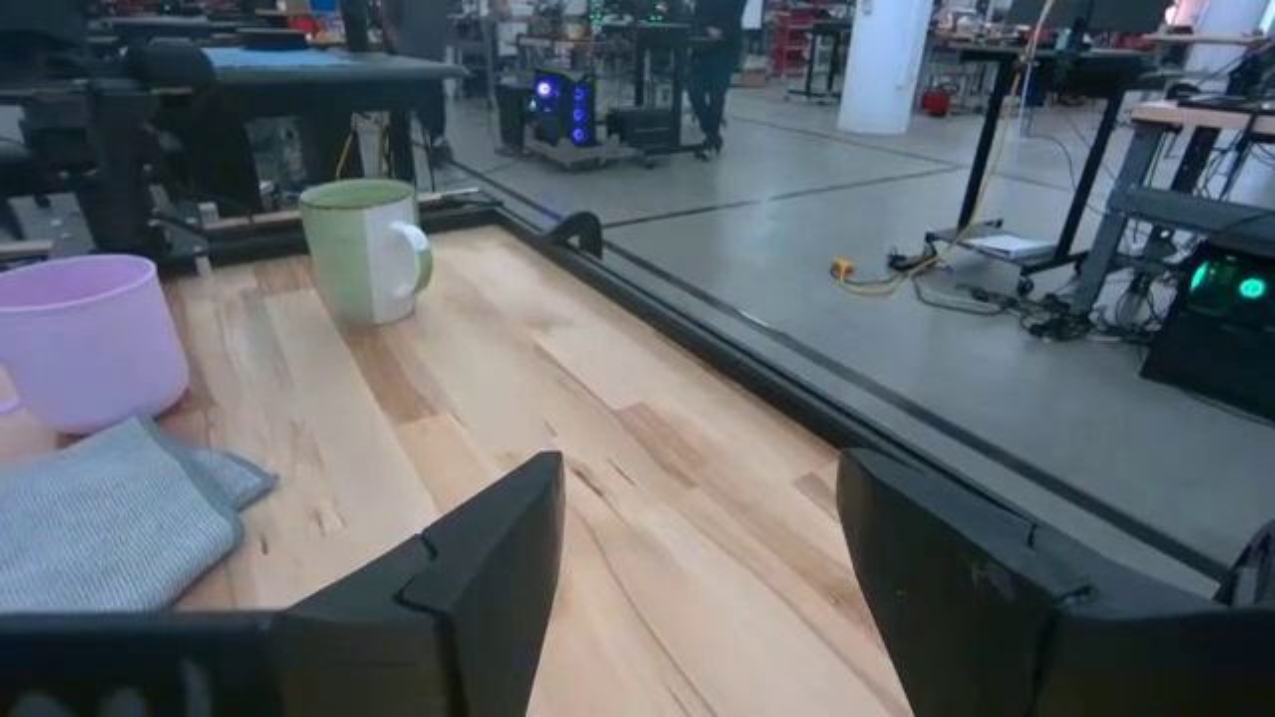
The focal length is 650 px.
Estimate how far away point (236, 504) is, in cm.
34.1
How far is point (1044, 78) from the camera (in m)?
2.550
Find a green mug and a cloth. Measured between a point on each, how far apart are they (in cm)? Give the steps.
Green mug: pixel (361, 218), depth ≈ 48.2 cm
Cloth: pixel (122, 506), depth ≈ 32.2 cm
Difference across the image ≈ 18.8 cm
Depth difference = 48.2 - 32.2 = 16.0 cm
Distance = sqrt(difference across the image^2 + depth difference^2) = sqrt(18.8^2 + 16.0^2) = 24.7 cm
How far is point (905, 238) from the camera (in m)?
3.570
